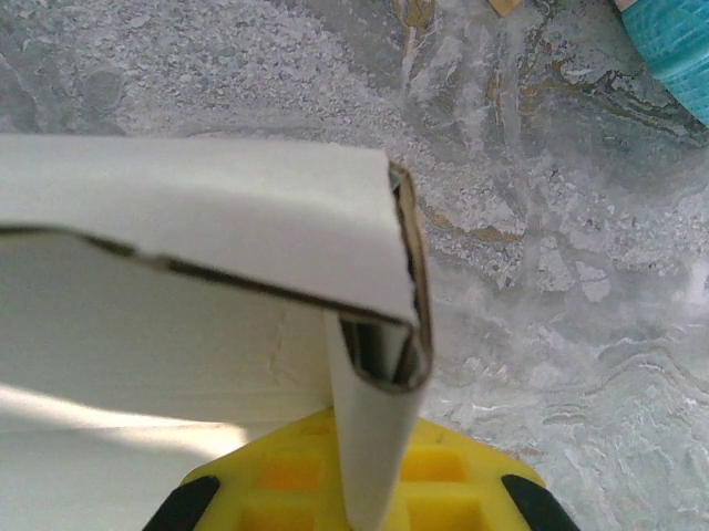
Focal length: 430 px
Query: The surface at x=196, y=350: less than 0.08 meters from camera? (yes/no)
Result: no
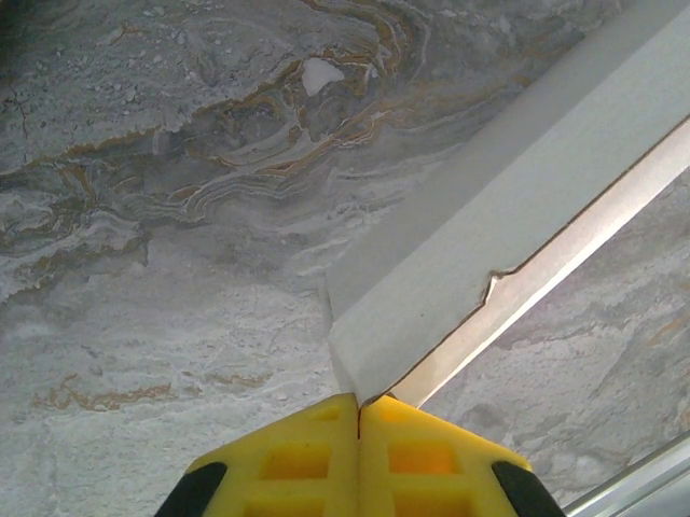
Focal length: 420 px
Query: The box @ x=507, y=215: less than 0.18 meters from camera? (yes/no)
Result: yes
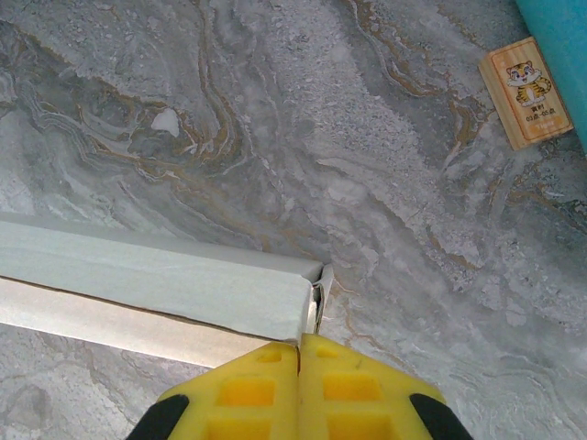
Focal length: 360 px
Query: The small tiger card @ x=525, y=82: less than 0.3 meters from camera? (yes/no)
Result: yes
